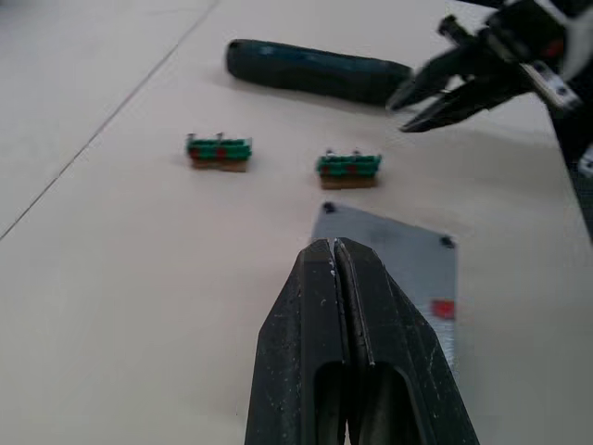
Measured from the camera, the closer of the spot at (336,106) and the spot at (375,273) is the spot at (375,273).
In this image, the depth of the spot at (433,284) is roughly 16 cm.
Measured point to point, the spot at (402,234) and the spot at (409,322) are 12 cm apart.
